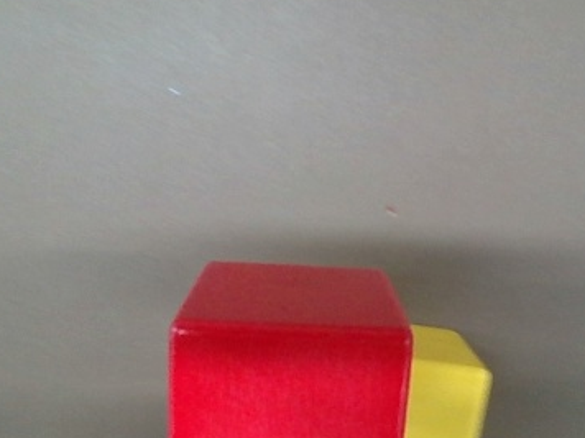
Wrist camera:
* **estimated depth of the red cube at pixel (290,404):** 5 inches
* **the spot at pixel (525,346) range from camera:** 10 inches
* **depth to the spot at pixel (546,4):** 10 inches
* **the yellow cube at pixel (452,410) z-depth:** 8 inches
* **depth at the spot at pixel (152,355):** 10 inches
